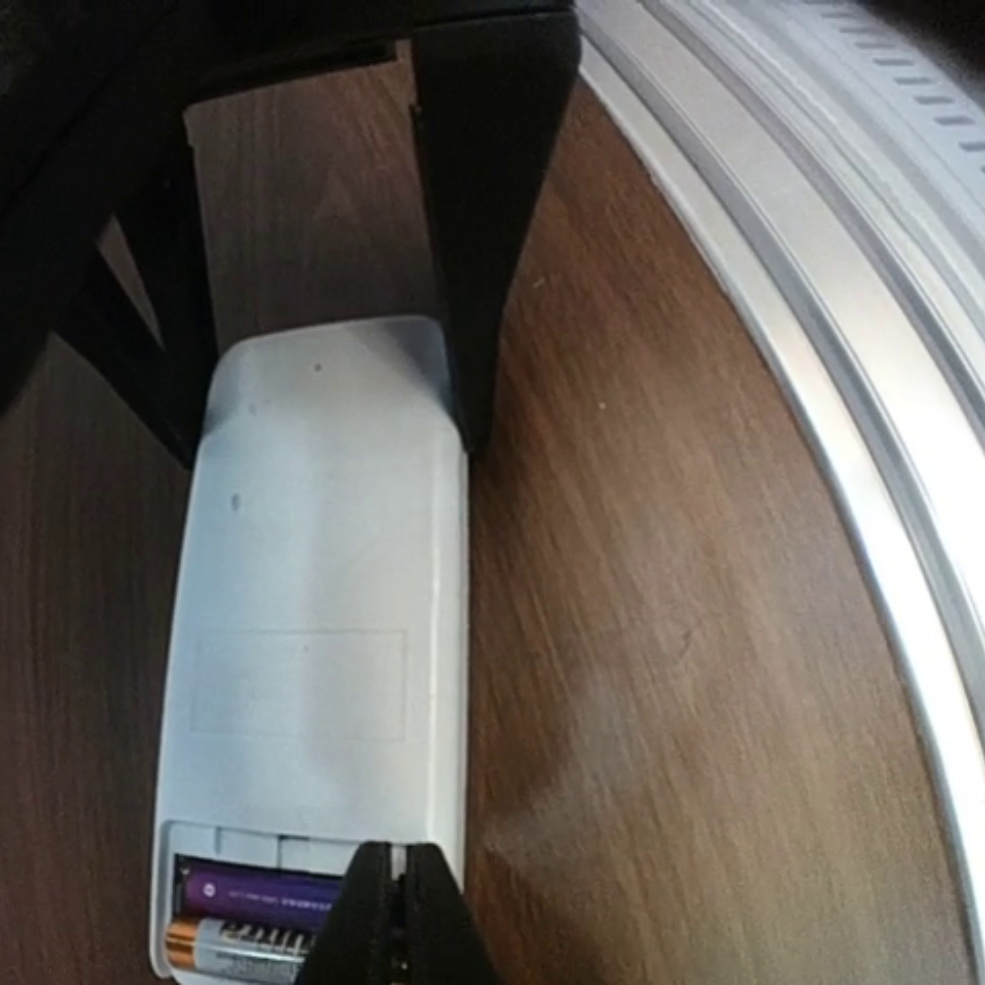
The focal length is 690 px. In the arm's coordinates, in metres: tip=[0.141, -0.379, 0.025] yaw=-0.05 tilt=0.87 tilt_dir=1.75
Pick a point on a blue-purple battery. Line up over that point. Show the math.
Blue-purple battery: pixel (290, 901)
Where the gripper would land: (400, 871)
Error right in the image ≈ -0.020 m
Error up in the image ≈ -0.007 m
Image right, in the arm's axes = (cos(yaw), sin(yaw)) = (cos(-0.05), sin(-0.05)) = (0.999, -0.050)
Image up, in the arm's axes = (-sin(yaw), cos(yaw)) = (0.050, 0.999)
Move = error right × image right + error up × image up = -0.020 × (0.999, -0.050) + (-0.007) × (0.050, 0.999) = (-0.020, -0.006) m
Target = tip + move = (0.141, -0.379) + (-0.020, -0.006) = (0.121, -0.385) m
Length of the move = √((-0.020)² + (-0.006)²) = 0.021 m
Lined up to begin with (within 0.02 m)? 0.021 ≥ 0.02, so no
